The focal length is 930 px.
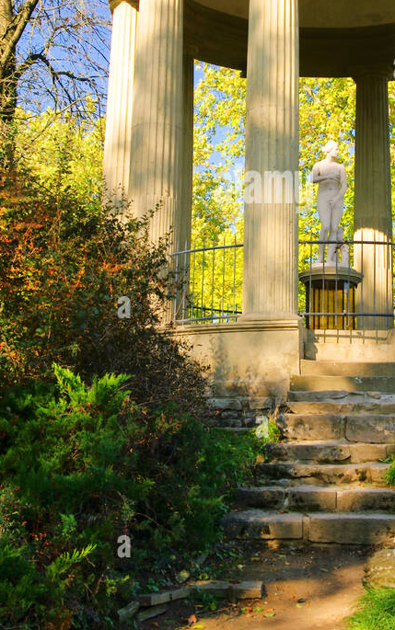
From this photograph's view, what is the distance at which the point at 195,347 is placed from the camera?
45.6ft

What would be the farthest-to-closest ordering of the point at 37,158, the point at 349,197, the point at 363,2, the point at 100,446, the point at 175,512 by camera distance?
the point at 349,197, the point at 363,2, the point at 37,158, the point at 175,512, the point at 100,446

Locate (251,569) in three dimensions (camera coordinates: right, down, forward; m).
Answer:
(0.48, 2.19, 8.24)

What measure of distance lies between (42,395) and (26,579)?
1.75 metres

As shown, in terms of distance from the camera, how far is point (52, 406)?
7.03 m

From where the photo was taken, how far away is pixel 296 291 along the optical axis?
534 inches

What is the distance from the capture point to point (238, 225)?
1190 inches

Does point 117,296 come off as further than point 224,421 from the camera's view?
No

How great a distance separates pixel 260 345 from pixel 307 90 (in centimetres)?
1888

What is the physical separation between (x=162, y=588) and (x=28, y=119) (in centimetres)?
1393

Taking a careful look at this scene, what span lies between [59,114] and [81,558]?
1567 centimetres

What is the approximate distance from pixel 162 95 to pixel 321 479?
775 centimetres

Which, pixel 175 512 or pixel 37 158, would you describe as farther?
pixel 37 158

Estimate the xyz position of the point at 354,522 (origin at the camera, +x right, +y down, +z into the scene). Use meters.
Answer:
(1.45, 1.90, 8.64)

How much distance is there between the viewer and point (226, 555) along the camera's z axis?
28.0 ft

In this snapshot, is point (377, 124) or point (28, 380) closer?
point (28, 380)

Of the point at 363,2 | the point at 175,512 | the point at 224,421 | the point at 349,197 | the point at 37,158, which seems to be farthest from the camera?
the point at 349,197

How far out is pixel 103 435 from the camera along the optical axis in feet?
22.2

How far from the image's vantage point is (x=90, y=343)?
26.4ft

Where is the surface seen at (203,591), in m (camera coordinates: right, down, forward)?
(0.06, 2.20, 7.63)

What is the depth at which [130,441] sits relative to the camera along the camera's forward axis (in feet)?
24.7

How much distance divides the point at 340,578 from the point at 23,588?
3.14 metres

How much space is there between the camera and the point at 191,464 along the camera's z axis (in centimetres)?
833
